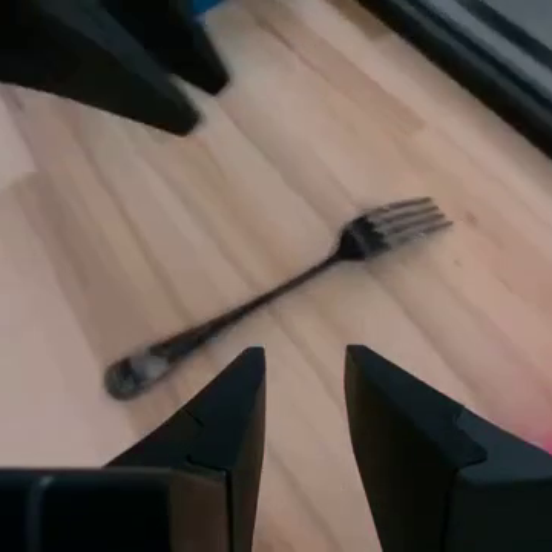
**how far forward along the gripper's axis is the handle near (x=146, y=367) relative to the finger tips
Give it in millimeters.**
125 mm.

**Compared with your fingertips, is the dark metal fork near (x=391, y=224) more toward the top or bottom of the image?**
The dark metal fork near (x=391, y=224) is closer to the top edge than the fingertips.

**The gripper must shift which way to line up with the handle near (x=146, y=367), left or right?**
Hmm, left.

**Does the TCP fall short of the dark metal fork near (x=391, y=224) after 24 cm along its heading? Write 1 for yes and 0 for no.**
0

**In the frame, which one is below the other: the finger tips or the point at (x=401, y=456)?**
The point at (x=401, y=456) appears below the finger tips in the frame.

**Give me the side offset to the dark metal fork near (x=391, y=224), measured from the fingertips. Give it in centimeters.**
Close to 5.7 cm to the right.

